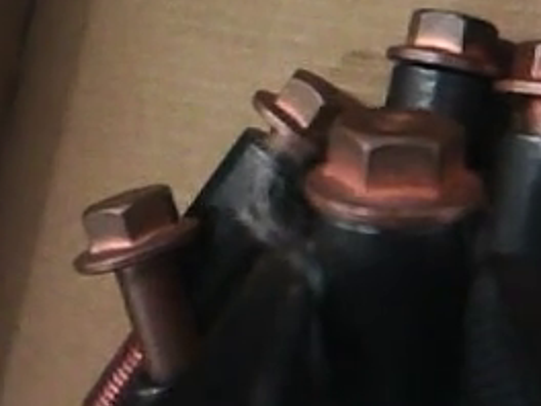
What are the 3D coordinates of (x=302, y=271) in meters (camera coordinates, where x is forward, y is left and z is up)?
(0.114, -0.004, -0.008)

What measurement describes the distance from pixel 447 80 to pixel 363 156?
0.187 feet

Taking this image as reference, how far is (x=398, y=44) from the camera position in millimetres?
179

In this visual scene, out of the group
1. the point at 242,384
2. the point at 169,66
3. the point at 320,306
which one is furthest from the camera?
the point at 169,66

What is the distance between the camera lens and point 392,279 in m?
0.110

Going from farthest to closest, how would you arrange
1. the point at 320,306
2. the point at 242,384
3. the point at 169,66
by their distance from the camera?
1. the point at 169,66
2. the point at 320,306
3. the point at 242,384

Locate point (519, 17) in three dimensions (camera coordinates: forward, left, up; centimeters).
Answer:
(17.0, -4.4, 3.2)

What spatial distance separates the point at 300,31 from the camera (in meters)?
0.187

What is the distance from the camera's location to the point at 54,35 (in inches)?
8.27

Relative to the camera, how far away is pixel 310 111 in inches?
6.84

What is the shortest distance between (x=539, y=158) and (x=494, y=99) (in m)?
0.014

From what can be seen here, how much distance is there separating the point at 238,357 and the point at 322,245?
0.020 meters

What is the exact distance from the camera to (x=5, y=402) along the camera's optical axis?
0.690 feet

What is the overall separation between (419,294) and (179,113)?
0.098 metres

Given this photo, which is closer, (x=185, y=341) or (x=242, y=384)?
(x=242, y=384)

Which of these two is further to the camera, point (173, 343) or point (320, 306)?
point (173, 343)

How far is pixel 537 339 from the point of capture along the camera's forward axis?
3.78 inches

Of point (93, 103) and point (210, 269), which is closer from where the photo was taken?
point (210, 269)

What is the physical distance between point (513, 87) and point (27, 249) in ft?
0.347

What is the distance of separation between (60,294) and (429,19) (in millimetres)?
93

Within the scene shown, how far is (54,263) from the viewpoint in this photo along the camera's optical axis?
20.8 centimetres

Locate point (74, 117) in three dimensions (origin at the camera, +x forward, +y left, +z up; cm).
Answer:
(20.8, 4.0, 1.8)

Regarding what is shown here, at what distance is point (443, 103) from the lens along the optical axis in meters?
0.163
